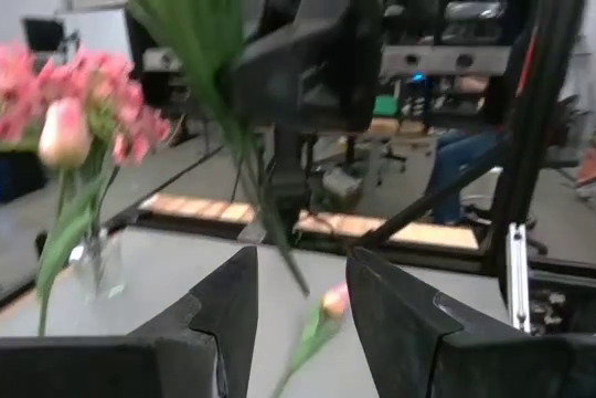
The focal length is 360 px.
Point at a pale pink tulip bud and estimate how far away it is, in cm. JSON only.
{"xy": [65, 138], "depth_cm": 25.3}
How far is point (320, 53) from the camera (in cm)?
12.1
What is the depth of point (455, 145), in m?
2.15
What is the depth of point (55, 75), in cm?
35.3
